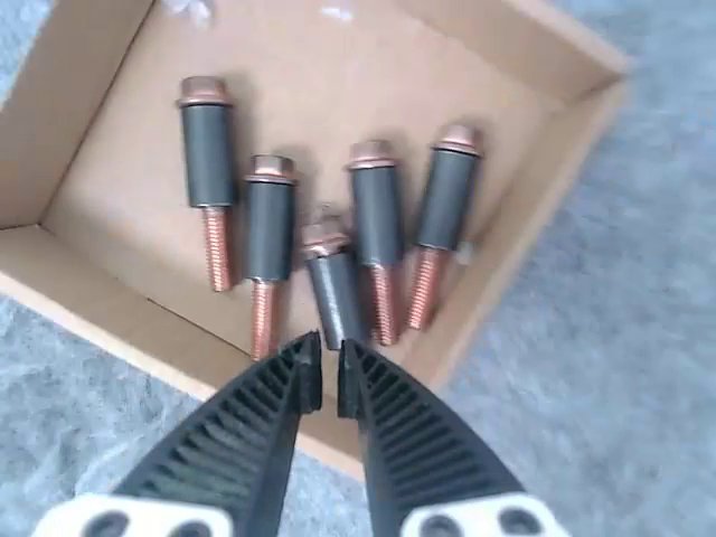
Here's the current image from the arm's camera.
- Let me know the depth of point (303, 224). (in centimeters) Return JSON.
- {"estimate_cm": 20.4}
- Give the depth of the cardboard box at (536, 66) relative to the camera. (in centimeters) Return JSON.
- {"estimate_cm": 18.4}
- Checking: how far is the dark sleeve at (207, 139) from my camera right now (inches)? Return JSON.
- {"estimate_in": 7.5}
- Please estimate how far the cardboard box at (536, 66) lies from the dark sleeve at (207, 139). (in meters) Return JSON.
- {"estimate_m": 0.123}
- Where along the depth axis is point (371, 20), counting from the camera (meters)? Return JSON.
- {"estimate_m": 0.198}
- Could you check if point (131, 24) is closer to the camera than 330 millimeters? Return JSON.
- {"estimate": true}
